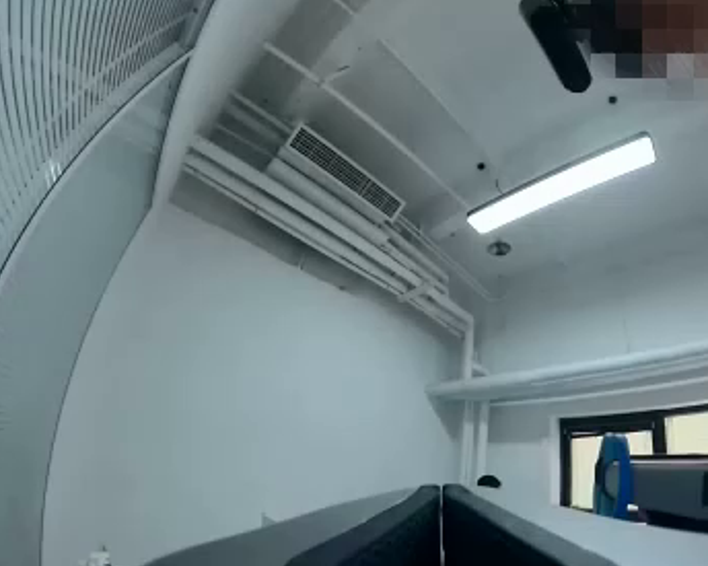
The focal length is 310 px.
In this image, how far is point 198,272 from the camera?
2075 mm

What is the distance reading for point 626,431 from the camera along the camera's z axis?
174.7 centimetres

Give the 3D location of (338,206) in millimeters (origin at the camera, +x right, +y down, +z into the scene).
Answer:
(-110, -510, 2150)

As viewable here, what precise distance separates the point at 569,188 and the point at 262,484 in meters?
2.651

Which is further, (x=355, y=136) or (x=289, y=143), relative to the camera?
(x=355, y=136)

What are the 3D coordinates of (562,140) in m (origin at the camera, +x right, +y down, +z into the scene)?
(1.377, -1.071, 1.814)

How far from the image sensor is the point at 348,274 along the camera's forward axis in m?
2.802

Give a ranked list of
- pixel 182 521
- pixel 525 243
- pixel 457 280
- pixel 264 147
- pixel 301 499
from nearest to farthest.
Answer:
pixel 182 521
pixel 301 499
pixel 264 147
pixel 525 243
pixel 457 280

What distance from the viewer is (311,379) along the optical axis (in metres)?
2.264

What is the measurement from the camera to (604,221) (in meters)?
2.068

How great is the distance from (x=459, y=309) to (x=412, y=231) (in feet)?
2.880

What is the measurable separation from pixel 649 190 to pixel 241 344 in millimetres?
3178

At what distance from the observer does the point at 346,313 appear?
8.686 ft

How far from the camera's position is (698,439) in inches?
49.52

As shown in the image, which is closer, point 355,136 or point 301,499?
point 301,499

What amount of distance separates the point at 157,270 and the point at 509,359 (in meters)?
2.895

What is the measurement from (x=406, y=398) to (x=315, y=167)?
203.3cm

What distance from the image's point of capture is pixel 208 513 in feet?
5.060

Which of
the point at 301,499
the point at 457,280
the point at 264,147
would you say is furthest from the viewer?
the point at 457,280

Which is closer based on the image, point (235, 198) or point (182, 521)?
point (182, 521)

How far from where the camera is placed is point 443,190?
2508 millimetres

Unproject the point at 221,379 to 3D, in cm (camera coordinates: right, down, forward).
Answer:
(-85.7, 57.8, 192.0)

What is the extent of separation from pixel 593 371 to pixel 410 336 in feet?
5.637
